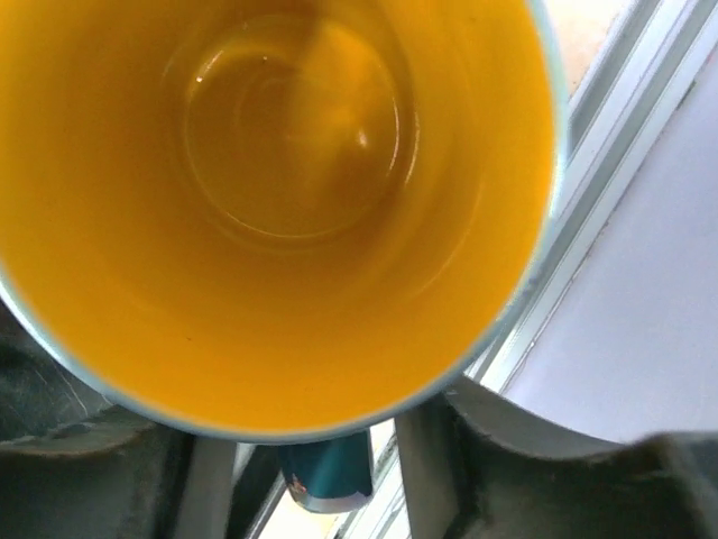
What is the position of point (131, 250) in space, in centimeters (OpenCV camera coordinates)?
(-4.9, -0.4, 10.2)

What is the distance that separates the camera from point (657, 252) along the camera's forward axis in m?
0.22

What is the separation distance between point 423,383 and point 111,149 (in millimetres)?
85

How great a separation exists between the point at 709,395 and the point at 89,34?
0.923 feet

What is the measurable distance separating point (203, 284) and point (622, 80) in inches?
6.64

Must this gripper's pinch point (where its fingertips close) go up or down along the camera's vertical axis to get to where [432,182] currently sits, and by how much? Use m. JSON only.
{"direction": "up", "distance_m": 0.043}

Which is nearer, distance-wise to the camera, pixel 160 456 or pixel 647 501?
pixel 647 501

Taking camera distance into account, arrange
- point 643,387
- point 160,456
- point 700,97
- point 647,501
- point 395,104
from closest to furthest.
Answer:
point 647,501 < point 160,456 < point 395,104 < point 700,97 < point 643,387

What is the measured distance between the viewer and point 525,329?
255 millimetres

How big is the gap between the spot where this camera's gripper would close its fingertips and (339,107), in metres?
0.07

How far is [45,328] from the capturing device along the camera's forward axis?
68 mm

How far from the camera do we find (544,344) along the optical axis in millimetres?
256

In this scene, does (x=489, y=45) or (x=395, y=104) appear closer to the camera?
(x=489, y=45)

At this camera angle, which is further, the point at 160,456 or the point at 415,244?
the point at 415,244

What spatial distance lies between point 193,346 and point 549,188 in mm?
68

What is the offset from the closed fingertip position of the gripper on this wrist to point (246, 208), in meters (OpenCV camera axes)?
(-0.023, -0.041, 0.004)

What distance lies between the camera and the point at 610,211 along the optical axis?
234 millimetres

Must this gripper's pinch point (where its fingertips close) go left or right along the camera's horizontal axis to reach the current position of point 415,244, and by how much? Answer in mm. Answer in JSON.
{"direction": "right", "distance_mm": 26}

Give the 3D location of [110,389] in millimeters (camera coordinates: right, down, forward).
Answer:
(-37, 18, 70)

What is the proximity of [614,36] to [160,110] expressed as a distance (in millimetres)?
155

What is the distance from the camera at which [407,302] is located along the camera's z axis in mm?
97

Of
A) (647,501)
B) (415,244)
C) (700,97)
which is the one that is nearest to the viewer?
(647,501)

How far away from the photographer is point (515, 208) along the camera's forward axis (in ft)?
0.26

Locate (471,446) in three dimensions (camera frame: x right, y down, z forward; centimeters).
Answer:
(1.6, 2.5, 6.9)

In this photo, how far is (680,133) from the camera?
209mm

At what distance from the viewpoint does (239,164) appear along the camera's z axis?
151 millimetres

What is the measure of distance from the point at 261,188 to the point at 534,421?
10.5 cm
